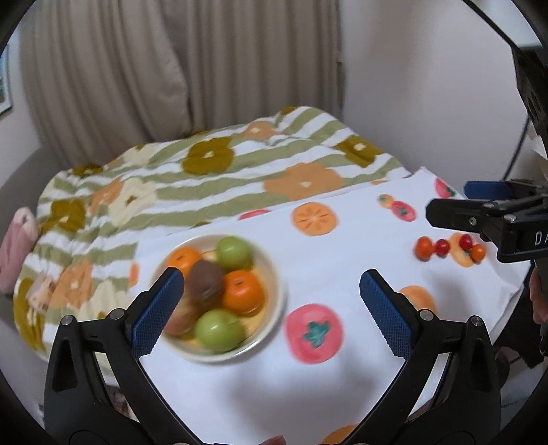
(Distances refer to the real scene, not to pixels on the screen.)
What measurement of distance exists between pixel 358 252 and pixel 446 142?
81.3cm

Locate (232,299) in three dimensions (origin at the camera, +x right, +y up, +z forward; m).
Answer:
(-0.047, -0.107, 0.233)

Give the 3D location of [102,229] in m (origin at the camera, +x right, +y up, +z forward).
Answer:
(-0.683, -0.081, 0.641)

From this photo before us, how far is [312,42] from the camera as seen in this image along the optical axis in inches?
40.41

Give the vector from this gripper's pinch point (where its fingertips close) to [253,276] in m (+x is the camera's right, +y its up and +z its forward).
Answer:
(-0.023, -0.050, 0.129)

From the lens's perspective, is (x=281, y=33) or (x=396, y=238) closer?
(x=396, y=238)

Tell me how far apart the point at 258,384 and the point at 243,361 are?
36mm

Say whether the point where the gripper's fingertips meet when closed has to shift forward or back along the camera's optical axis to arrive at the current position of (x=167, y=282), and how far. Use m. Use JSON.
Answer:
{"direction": "back", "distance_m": 0.041}

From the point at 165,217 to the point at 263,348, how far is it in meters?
0.61

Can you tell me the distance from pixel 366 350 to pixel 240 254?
0.22 meters

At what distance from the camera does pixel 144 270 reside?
0.31 m

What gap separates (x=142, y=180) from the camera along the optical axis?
82.6 centimetres

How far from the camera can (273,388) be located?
0.18m

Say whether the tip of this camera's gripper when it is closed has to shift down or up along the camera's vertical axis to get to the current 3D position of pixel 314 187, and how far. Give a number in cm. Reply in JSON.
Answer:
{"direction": "up", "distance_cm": 11.4}

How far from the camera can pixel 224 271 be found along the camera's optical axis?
0.28 metres

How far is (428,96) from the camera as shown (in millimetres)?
663

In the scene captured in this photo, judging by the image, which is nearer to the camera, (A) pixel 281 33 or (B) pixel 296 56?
(A) pixel 281 33

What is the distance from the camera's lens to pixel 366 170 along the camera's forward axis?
79.0 cm

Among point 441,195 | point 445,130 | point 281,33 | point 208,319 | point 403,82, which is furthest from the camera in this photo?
point 281,33

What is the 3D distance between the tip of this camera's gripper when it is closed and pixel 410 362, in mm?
100

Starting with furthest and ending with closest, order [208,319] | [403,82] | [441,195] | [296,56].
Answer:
[296,56], [403,82], [441,195], [208,319]

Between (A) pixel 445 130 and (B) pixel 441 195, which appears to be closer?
(B) pixel 441 195

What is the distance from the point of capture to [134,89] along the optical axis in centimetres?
85.5

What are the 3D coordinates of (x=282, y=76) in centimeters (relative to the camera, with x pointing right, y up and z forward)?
(6.7, 85.5, 115.8)

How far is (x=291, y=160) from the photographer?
0.84 metres

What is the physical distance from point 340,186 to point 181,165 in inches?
27.22

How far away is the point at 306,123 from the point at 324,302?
100.1cm
